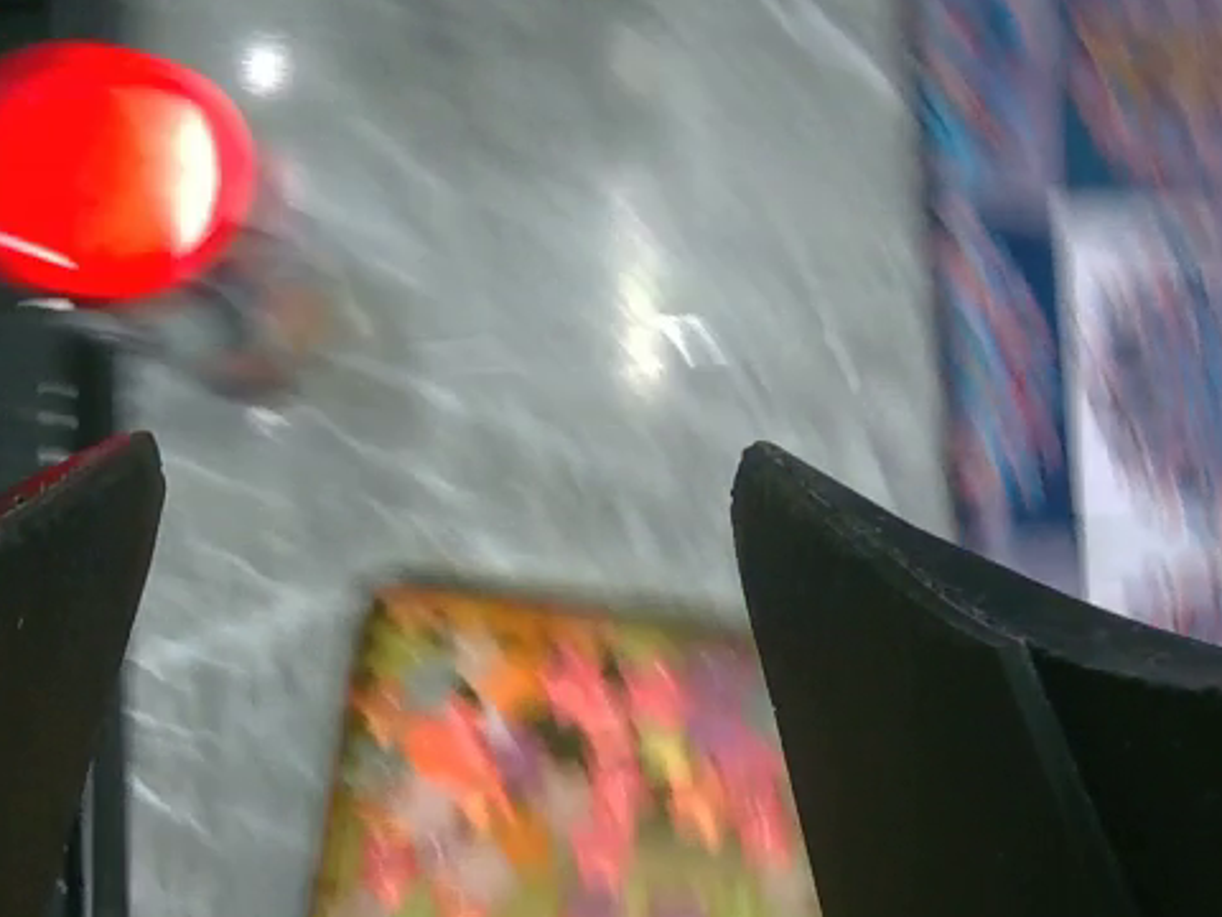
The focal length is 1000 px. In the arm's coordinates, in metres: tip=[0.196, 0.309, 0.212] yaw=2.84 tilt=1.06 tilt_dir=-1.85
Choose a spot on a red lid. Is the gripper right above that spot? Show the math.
Red lid: at (95, 166)
Spot straight below the gripper: (489, 498)
Error right in the image ≈ -0.086 m
Error up in the image ≈ 0.072 m
Image right, in the arm's axes = (cos(yaw), sin(yaw)) = (cos(2.84), sin(2.84)) = (-0.955, 0.297)
Image up, in the arm's axes = (-sin(yaw), cos(yaw)) = (-0.297, -0.955)
Move = error right × image right + error up × image up = -0.086 × (-0.955, 0.297) + 0.072 × (-0.297, -0.955) = (0.061, -0.094) m
Goal = tip + move = (0.196, 0.309) + (0.061, -0.094) = (0.257, 0.215) m
Distance to move = √(0.061² + (-0.094)²) = 0.112 m
Lined up (within 0.02 m)? 0.112 ≥ 0.02, so no
